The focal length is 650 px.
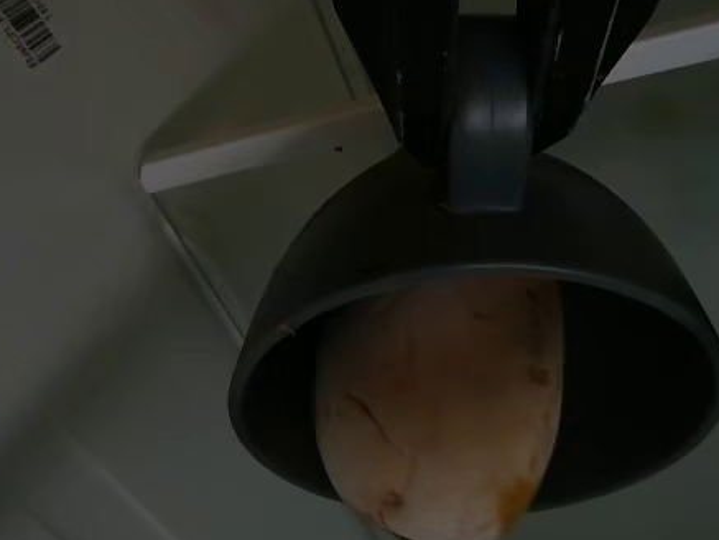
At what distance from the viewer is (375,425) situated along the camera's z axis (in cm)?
12.2

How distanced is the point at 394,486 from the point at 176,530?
110 mm

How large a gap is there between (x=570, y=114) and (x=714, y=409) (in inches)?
2.97

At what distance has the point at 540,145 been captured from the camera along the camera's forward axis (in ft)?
0.298

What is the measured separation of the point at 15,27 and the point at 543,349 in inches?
6.18

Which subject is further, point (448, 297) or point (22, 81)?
point (22, 81)

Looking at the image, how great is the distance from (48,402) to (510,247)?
0.132m

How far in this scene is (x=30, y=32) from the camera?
179 mm

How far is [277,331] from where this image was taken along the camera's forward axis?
4.43 inches

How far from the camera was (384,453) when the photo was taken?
0.121 meters

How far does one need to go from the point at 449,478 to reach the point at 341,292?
4.1 cm

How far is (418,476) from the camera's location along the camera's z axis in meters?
0.118

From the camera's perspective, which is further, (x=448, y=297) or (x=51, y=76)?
(x=51, y=76)

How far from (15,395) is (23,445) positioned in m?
0.012

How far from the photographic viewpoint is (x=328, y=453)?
0.130 meters

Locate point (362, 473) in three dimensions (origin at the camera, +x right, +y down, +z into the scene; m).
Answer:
(0.001, 0.038, 0.124)

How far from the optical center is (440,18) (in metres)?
0.070

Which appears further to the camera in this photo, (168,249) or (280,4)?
(280,4)

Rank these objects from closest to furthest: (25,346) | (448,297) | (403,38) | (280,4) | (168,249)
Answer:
(403,38)
(448,297)
(25,346)
(168,249)
(280,4)

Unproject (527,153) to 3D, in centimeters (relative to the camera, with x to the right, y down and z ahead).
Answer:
(2.2, -1.5, 8.5)

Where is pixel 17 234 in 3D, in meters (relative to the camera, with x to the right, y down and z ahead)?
(-0.084, -0.009, 0.167)

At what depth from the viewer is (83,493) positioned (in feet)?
0.577

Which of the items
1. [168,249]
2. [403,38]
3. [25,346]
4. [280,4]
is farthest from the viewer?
[280,4]
